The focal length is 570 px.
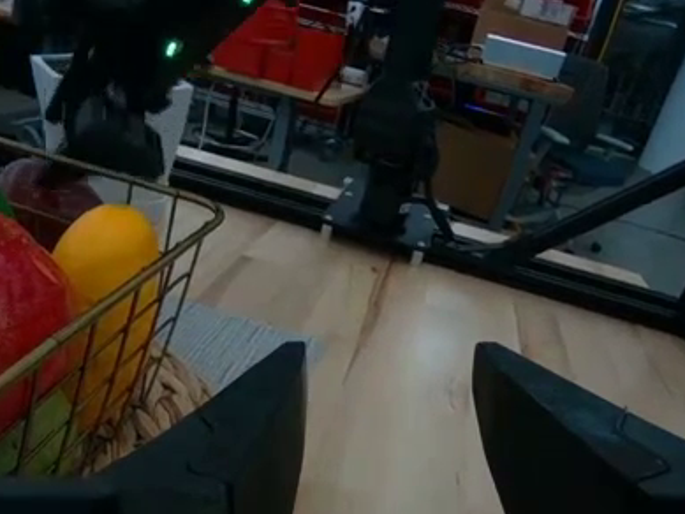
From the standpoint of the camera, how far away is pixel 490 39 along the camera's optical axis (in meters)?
2.299

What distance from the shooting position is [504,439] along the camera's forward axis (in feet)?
0.295

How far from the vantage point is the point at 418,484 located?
13.33 inches

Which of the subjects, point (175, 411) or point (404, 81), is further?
point (404, 81)

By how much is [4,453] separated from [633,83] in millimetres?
5606

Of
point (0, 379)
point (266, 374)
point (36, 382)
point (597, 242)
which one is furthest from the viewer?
point (597, 242)

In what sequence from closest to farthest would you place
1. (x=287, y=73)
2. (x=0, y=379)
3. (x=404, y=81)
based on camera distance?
(x=0, y=379) < (x=404, y=81) < (x=287, y=73)

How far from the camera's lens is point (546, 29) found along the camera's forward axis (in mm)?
2788

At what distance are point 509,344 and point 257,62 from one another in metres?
1.873

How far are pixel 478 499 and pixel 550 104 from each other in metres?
2.259

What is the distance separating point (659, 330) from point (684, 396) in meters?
0.142

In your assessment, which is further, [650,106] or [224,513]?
[650,106]

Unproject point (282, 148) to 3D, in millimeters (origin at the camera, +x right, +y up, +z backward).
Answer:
(-268, 485, -2578)

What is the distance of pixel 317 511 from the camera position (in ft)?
0.996

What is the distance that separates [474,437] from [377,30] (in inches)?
86.36

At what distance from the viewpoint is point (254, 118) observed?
358.6cm

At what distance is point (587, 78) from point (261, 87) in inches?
74.43

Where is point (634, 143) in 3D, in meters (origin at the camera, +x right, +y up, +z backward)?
(2.588, 1.004, -5.028)

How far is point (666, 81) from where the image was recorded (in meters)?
4.827

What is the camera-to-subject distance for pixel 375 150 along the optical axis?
2.029 ft

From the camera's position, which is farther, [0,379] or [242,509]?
[0,379]

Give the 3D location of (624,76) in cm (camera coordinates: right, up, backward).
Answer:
(242.2, 154.9, -489.4)

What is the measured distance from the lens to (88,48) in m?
0.357
